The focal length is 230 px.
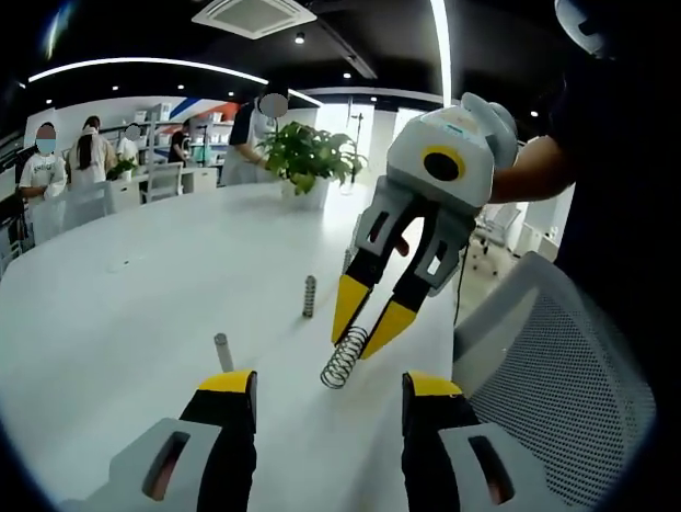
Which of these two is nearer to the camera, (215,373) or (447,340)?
(215,373)

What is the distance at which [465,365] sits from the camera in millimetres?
259

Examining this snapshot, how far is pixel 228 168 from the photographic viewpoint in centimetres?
132.8

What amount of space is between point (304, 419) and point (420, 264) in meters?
0.160

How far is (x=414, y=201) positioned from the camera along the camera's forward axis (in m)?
0.168

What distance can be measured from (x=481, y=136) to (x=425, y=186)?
2.23 inches

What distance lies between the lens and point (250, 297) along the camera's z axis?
1.020 ft

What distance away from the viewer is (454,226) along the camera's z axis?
15.9 centimetres

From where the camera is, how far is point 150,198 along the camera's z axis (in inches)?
72.81

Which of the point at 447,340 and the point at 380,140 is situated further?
the point at 380,140

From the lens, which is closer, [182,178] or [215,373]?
[215,373]

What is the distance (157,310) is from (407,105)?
5398 mm

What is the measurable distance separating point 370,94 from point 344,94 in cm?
60.7

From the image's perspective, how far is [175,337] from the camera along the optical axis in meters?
0.210

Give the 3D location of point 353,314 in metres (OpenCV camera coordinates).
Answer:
(0.009, 0.039, 0.154)

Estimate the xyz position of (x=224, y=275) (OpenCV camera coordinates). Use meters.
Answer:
(-0.192, 0.031, 0.351)

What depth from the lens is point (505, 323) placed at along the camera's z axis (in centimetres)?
23.7
